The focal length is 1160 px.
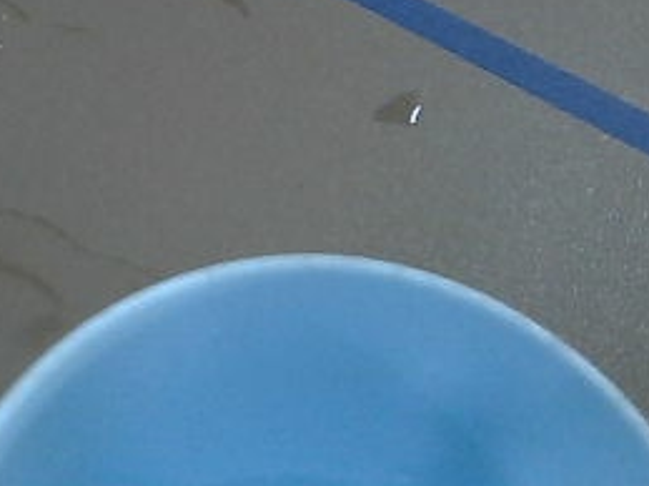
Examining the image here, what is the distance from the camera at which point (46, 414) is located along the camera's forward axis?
124 millimetres

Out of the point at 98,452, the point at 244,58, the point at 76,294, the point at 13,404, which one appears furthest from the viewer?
the point at 244,58

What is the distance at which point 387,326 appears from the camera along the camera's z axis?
0.14 m

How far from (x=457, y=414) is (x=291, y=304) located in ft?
0.08

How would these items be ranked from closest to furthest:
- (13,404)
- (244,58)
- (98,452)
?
1. (13,404)
2. (98,452)
3. (244,58)

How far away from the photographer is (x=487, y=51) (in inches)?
10.21

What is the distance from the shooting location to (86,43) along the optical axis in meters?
0.25

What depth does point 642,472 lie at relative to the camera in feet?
0.41

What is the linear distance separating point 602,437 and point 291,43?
14.7 cm

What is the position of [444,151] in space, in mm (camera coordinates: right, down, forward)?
(25, -19, 244)

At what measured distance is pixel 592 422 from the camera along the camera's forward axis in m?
0.13

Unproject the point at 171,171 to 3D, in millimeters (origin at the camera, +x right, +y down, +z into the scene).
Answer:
(-31, -15, 235)

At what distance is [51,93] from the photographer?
0.794ft

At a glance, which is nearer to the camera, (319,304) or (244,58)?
(319,304)

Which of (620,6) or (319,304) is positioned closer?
(319,304)

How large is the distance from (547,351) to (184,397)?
0.04m

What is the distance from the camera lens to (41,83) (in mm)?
243

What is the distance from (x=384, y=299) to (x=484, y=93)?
130 millimetres

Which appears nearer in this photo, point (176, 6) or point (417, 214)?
point (417, 214)

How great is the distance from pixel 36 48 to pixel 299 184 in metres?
0.07

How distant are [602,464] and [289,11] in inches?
6.14

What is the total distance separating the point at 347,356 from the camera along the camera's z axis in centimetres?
14.1

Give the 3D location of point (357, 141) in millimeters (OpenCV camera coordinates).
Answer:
(7, -21, 243)
